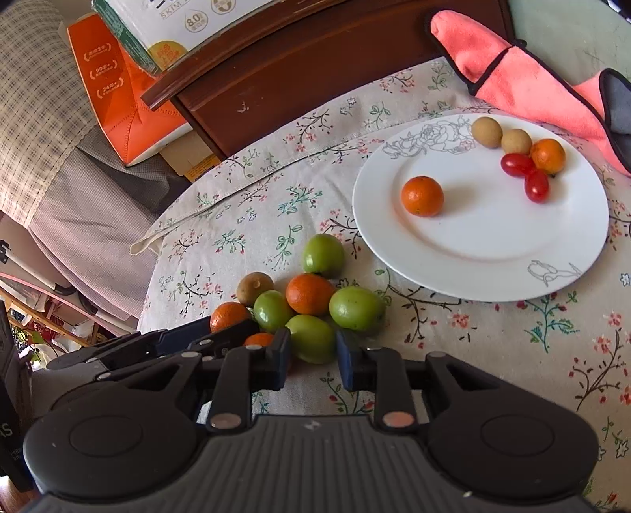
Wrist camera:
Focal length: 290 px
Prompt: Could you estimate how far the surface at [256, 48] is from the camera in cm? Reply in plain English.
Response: The z-distance from the camera to the surface at [256, 48] is 25.6 cm.

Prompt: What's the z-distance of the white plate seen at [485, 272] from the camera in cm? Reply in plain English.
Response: The distance between the lens and the white plate seen at [485, 272] is 14.8 cm.

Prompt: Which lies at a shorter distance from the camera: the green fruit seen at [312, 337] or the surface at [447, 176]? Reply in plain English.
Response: Comparing the green fruit seen at [312, 337] with the surface at [447, 176], the nearer to the camera is the green fruit seen at [312, 337].

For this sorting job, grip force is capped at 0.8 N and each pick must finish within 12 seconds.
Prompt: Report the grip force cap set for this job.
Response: The grip force is capped at 0.8 N.

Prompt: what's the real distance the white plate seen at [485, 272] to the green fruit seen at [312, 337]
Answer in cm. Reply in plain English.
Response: The white plate seen at [485, 272] and the green fruit seen at [312, 337] are 10.5 cm apart.

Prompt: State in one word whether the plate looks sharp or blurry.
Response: Sharp

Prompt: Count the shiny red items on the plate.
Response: Two red items

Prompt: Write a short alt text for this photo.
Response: A black gripper reaches toward a pile of green, orange and brown fruit beside a white plate on a floral tablecloth.

